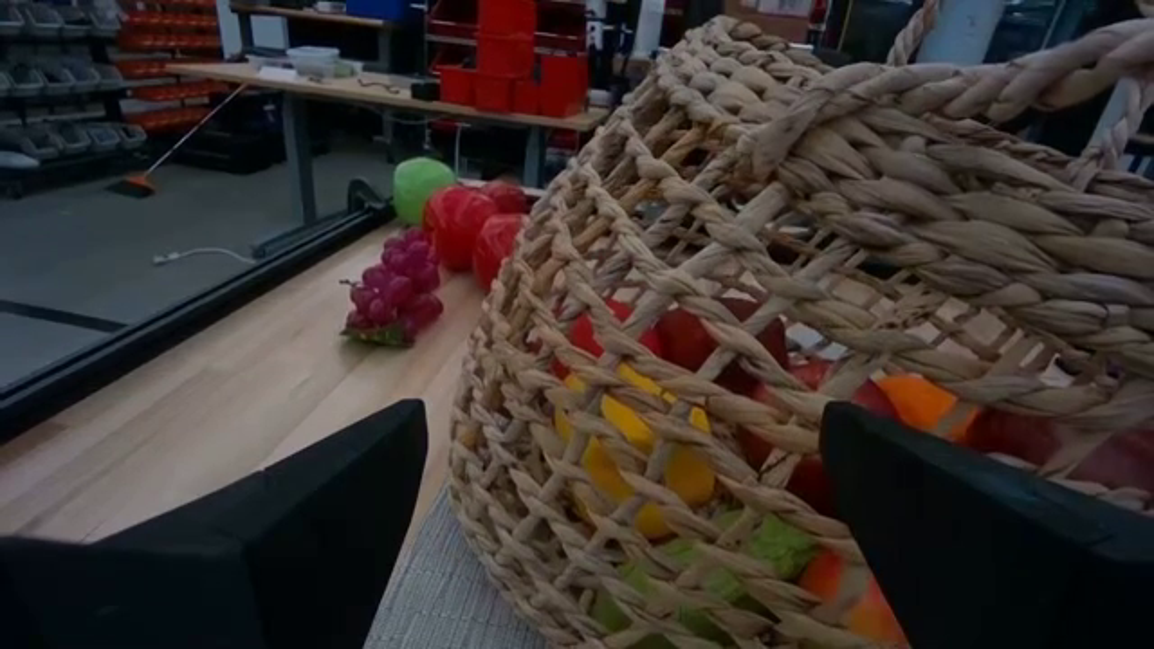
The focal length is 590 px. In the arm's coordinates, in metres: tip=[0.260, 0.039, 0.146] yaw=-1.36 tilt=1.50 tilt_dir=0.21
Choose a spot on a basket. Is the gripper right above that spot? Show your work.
Basket: pixel (779, 173)
Spot straight below the gripper: below the image
Gap right in the image ≈ 0.034 m
Gap up in the image ≈ 0.054 m
Image right, in the arm's axes = (cos(yaw), sin(yaw)) = (cos(-1.36), sin(-1.36)) = (0.209, -0.978)
Image up, in the arm's axes = (-sin(yaw), cos(yaw)) = (0.978, 0.209)
Move = gap right · image right + gap up · image up = 0.034 · (0.209, -0.978) + 0.054 · (0.978, 0.209) = (0.060, -0.022) m
New position = tip + move = (0.260, 0.039) + (0.060, -0.022) = (0.320, 0.017) m
Length of the move = √(0.060² + (-0.022)²) = 0.064 m
Lined up (within 0.02 m)? 0.064 ≥ 0.02, so no
